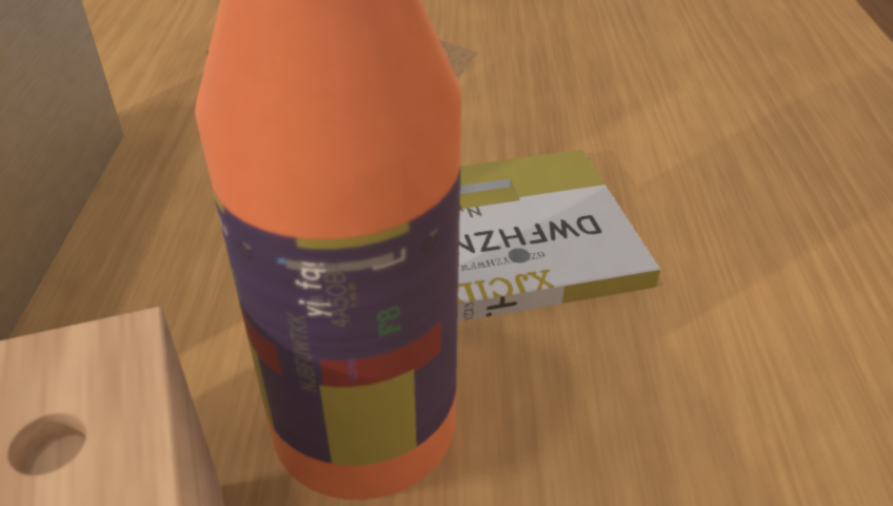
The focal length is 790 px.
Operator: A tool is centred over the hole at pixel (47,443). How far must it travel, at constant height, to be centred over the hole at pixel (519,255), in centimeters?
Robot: 14.1
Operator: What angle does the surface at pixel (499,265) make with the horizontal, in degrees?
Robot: 0
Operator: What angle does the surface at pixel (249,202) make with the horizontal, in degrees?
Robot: 90
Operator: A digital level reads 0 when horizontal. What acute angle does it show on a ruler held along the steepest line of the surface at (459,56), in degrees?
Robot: 9
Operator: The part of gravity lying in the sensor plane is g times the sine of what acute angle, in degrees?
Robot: 48
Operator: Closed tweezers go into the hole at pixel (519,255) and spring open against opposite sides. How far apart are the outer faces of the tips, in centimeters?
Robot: 0.7
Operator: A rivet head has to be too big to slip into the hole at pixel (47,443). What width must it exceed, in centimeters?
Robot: 1.2
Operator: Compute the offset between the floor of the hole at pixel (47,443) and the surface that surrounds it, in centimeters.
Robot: 0.6
